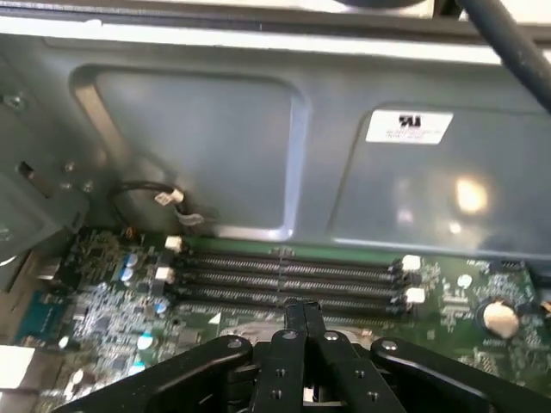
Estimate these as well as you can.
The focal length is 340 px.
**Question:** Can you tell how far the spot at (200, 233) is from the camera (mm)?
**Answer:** 228

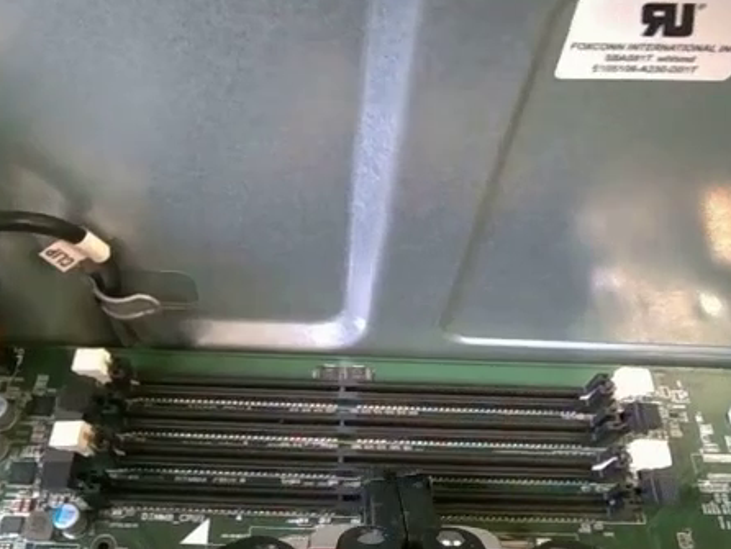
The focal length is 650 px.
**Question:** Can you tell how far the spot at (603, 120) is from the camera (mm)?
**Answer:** 121

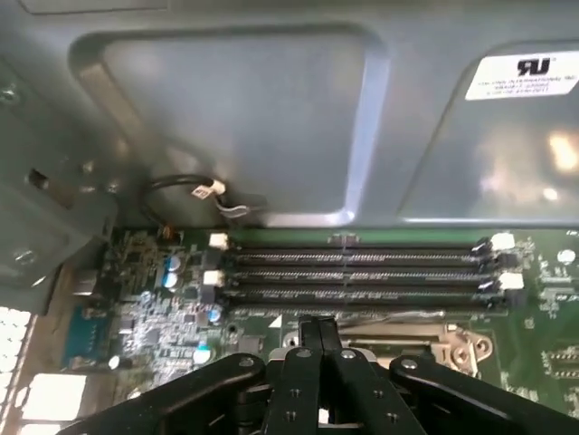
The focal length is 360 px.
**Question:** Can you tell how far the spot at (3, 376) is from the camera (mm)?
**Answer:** 147

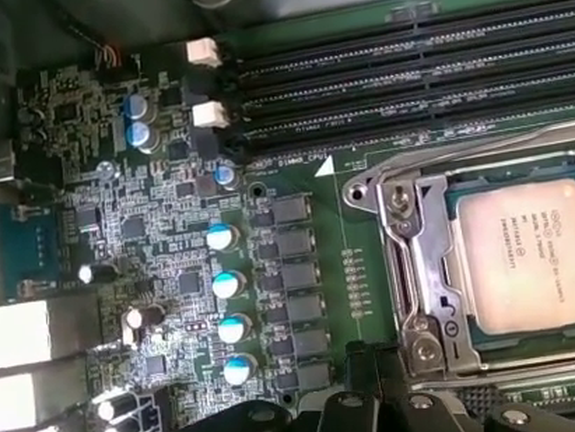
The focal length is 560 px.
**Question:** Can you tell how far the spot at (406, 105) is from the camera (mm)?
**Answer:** 174

